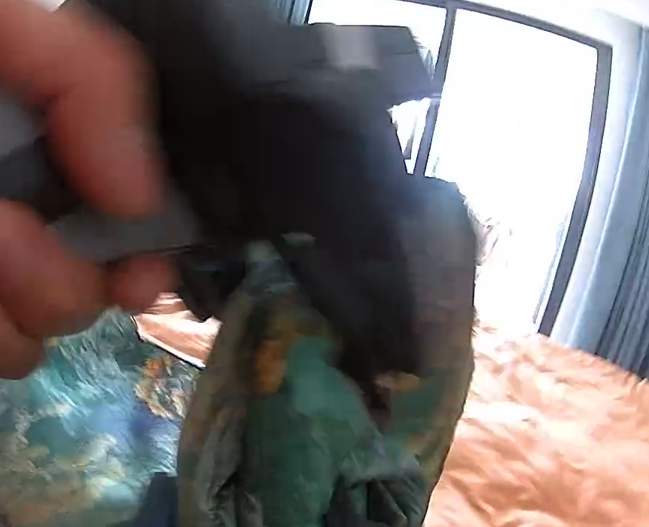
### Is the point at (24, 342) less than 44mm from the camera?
No.

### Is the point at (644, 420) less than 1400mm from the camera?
Yes.

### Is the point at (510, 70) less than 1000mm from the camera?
No.

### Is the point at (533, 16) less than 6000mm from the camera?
Yes.

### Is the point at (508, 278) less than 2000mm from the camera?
No.

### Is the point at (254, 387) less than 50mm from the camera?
No.

